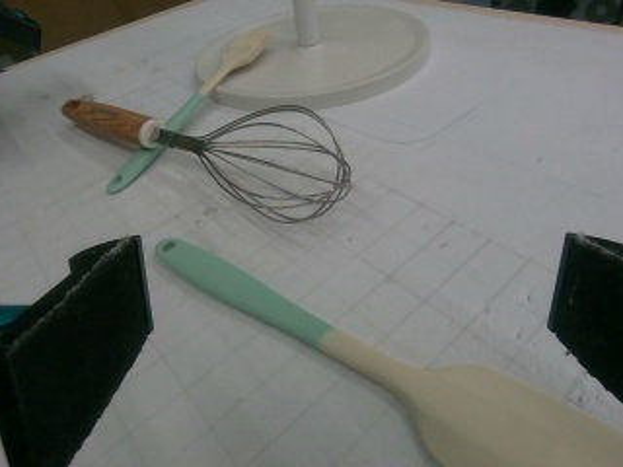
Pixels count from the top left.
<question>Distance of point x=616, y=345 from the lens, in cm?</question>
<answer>7.4 cm</answer>
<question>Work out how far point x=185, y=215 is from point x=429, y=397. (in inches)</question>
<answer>6.3 in</answer>
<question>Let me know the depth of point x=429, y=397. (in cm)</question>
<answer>14.7 cm</answer>
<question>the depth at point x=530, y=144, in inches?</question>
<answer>9.7 in</answer>
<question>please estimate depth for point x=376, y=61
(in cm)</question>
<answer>33.2 cm</answer>
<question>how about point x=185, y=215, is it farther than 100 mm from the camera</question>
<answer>Yes</answer>
